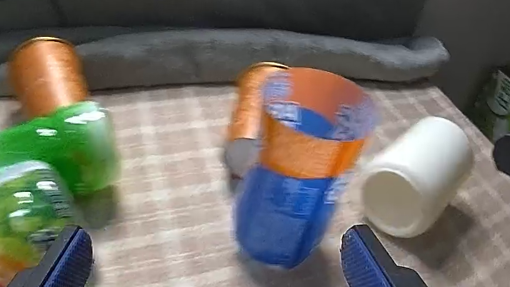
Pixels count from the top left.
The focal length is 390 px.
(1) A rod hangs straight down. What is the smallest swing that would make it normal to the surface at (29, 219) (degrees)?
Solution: 22°
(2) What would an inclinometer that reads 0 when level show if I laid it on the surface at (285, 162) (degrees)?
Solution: 88°
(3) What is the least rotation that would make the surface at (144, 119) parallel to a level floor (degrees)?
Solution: 0°
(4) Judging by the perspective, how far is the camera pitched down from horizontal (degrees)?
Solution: 40°
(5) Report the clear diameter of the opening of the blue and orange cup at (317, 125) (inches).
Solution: 2 in
